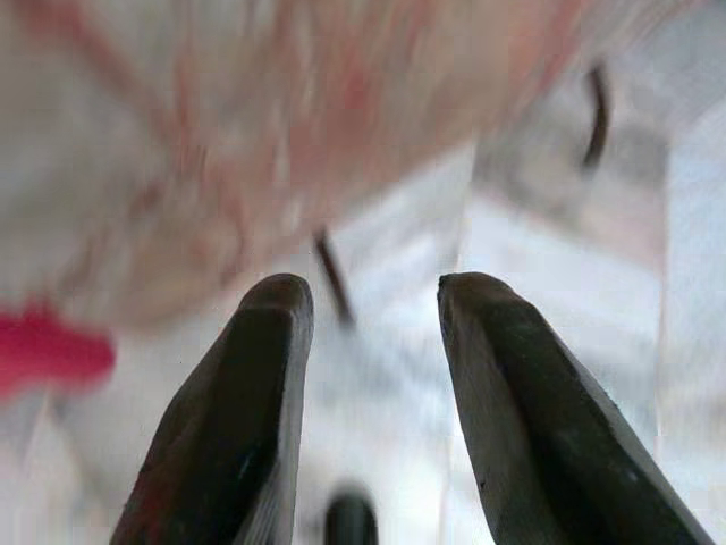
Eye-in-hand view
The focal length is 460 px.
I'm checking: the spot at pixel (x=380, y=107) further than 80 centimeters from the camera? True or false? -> False.
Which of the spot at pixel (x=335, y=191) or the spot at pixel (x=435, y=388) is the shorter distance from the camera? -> The spot at pixel (x=335, y=191).
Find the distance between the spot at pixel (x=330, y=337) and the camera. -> About 68.5 centimeters.
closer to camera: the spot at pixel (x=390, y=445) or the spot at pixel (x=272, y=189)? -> The spot at pixel (x=272, y=189).
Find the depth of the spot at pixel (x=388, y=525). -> About 61.1 centimeters.
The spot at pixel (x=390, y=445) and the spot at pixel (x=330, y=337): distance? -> About 17.4 centimeters.
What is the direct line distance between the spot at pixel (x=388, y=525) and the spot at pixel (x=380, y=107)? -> About 53.6 centimeters.
